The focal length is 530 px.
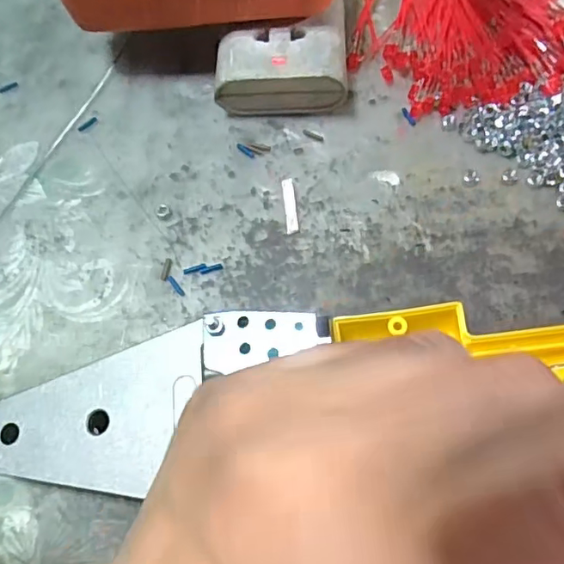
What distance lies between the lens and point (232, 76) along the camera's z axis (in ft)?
0.805

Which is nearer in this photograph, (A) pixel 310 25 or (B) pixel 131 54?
(A) pixel 310 25

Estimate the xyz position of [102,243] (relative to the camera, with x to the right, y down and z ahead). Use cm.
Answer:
(-8.3, -1.8, 24.6)

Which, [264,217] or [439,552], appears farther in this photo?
[264,217]

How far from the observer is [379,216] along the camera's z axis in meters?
0.245

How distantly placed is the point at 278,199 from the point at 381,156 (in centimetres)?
5.5

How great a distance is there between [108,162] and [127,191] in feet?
0.066

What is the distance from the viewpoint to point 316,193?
251 millimetres

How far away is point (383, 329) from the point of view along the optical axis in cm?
19.8

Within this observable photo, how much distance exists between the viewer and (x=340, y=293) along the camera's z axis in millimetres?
232

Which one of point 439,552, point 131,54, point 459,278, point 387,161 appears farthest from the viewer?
point 131,54

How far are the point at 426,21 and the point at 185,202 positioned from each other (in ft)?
0.524

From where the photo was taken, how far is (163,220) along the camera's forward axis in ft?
0.816

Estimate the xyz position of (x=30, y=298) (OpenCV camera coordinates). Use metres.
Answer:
(-0.113, 0.008, 0.238)

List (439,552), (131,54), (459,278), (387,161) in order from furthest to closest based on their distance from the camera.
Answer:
(131,54) > (387,161) > (459,278) > (439,552)

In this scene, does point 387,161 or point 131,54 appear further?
point 131,54

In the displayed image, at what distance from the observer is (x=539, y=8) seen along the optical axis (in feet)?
0.900

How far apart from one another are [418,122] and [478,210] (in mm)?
55

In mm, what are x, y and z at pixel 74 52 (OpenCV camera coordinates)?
(-113, -125, 288)

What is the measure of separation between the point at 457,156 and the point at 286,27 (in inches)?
4.06

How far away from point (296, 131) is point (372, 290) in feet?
0.298

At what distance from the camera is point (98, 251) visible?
0.245 metres

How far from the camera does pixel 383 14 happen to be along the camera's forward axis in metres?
0.287
